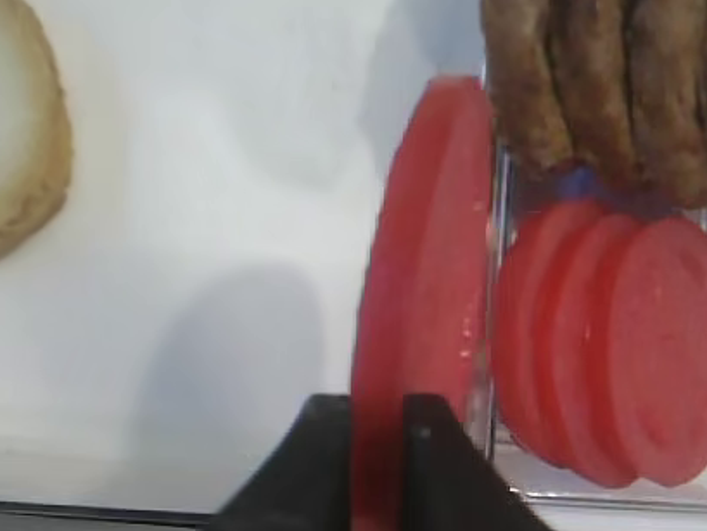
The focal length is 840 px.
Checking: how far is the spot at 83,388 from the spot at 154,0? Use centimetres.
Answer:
Around 12.2 centimeters
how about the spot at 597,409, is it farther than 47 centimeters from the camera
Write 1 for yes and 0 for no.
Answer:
0
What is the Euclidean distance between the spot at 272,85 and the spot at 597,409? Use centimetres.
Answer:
Around 13.9 centimeters
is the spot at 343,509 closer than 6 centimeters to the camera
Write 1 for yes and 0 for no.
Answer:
0
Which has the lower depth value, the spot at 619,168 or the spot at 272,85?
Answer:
The spot at 619,168
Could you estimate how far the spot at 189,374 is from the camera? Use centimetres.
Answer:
Around 26.9 centimeters
